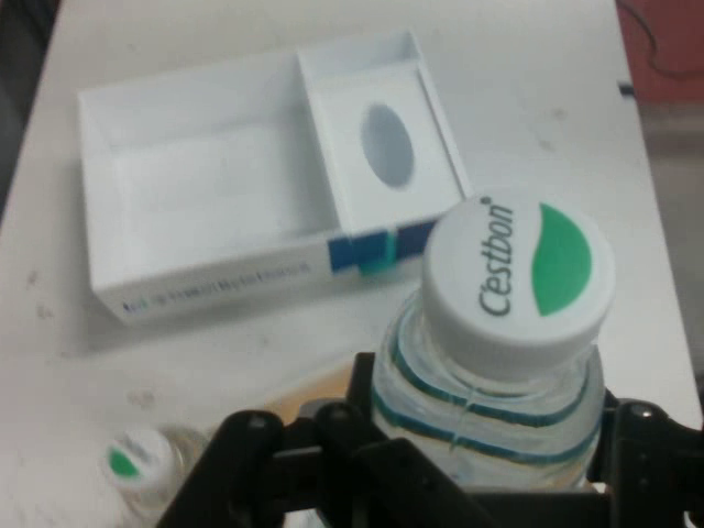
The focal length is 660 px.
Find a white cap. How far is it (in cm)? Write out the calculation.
Position in the image: (140, 457)
Edge pixels: (139, 428), (139, 492)
Size in the image = 492 - 428 = 64 px
Physical size ~ 3.1 cm
Depth = focal length * physical size / size in the image = 660 * 3.1 / 64 = 32.0 cm
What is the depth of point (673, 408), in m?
0.521
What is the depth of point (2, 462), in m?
0.523
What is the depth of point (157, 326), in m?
0.569
